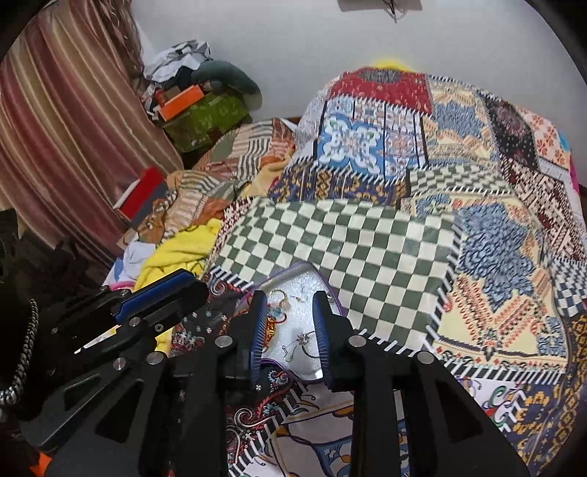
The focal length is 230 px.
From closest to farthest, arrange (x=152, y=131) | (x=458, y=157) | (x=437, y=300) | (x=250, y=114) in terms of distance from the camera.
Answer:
1. (x=437, y=300)
2. (x=458, y=157)
3. (x=152, y=131)
4. (x=250, y=114)

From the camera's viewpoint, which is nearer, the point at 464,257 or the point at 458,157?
the point at 464,257

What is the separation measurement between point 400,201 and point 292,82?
50.41 inches

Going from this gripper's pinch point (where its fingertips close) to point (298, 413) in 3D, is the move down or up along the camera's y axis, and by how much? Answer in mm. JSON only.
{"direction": "down", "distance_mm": 102}

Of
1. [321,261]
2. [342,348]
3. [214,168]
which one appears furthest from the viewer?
[214,168]

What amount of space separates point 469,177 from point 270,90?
1.42m

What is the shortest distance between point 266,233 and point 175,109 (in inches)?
50.25

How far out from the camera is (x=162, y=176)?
96.0cm

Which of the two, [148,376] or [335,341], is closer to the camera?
[148,376]

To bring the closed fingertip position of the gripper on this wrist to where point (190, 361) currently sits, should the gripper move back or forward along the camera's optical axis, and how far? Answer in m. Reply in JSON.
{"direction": "back", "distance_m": 0.060}

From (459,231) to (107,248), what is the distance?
175.3 cm

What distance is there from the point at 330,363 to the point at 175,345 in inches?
9.01

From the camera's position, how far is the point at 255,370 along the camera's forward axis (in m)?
0.07

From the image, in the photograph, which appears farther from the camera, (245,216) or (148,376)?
(245,216)

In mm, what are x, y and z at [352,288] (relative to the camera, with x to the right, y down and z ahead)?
(57, 40, 190)

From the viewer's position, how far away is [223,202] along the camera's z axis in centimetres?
64.5

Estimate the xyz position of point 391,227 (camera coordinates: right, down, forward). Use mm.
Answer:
(94, -13, 186)

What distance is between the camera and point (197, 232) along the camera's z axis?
400 mm

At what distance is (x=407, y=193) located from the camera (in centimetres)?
29.7

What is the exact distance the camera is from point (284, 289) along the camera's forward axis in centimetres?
19.8

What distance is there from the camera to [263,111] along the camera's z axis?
4.736 ft

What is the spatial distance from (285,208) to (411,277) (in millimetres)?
149

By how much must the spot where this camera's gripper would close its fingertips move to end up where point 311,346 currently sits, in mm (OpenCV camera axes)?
(18, 43, 30)

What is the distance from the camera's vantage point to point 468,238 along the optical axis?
14.7 centimetres

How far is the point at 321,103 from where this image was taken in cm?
43.9

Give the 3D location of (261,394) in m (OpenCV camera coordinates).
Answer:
(-0.021, 0.131, 0.163)

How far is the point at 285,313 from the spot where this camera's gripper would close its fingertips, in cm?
5.9
